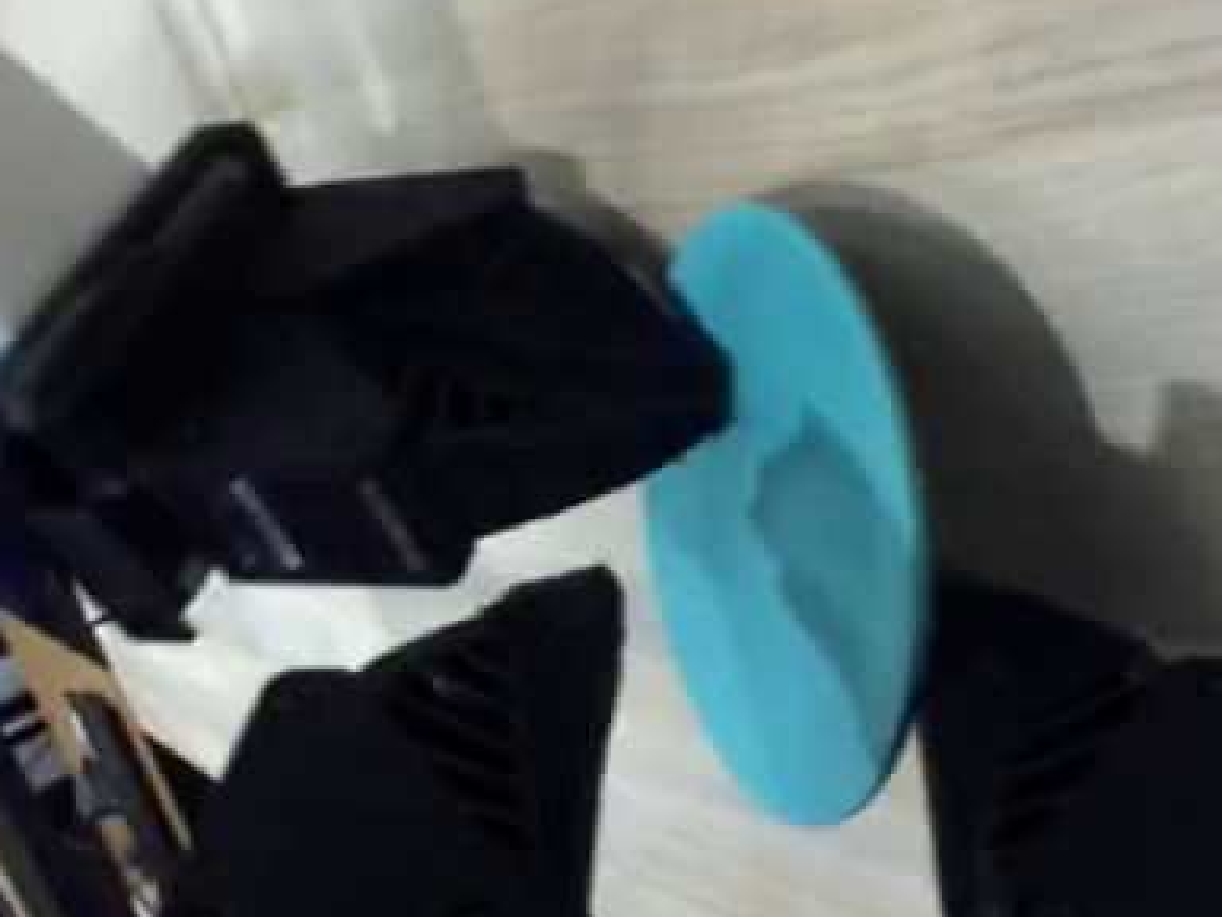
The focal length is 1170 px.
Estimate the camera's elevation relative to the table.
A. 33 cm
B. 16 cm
B
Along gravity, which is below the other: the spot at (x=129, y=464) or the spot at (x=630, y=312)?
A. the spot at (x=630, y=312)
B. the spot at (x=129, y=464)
A
